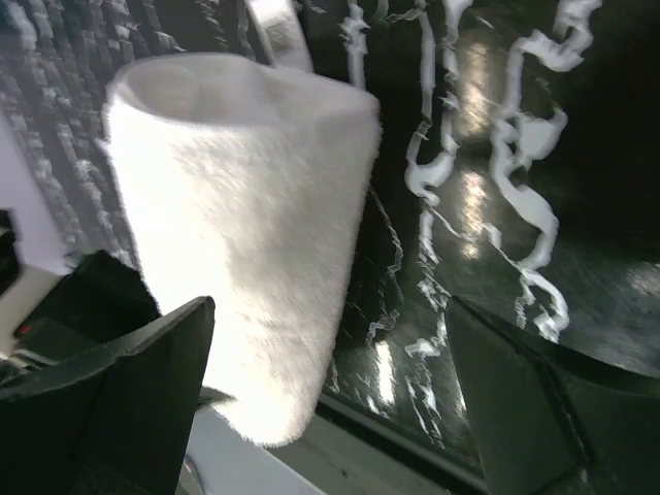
Horizontally, the white towel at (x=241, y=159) is offset from the gripper to the left.
Straight-line range from the fingertips to the white care label: 13.8cm.
In the pointing direction, the distance still to close between the jaws and the white towel is 3.1cm.
